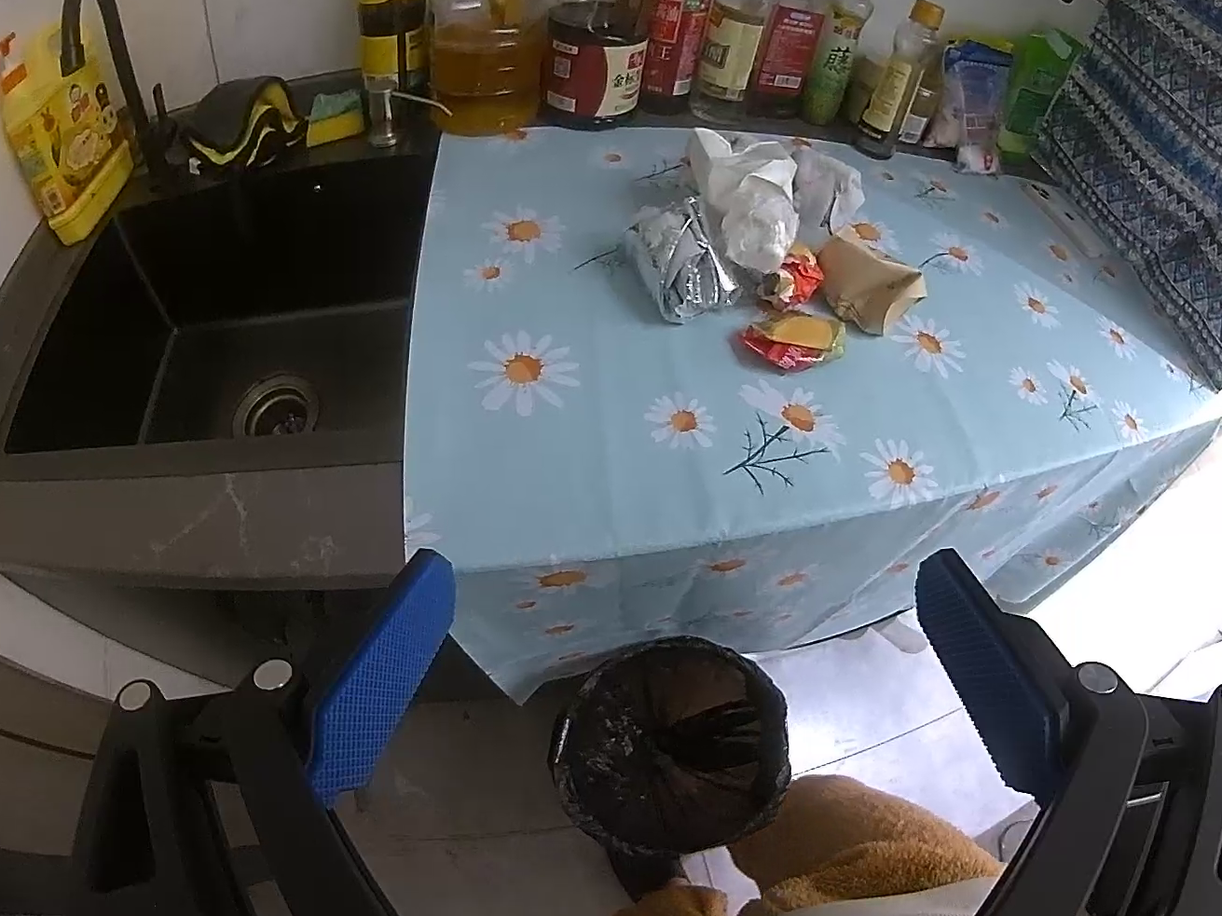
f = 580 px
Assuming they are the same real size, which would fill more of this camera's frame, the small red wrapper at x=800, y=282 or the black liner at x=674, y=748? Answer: The small red wrapper
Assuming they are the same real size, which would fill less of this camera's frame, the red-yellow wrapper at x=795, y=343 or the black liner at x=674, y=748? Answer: The black liner
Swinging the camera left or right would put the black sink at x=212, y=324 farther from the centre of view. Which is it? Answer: Right
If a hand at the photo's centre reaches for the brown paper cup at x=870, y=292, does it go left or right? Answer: Right
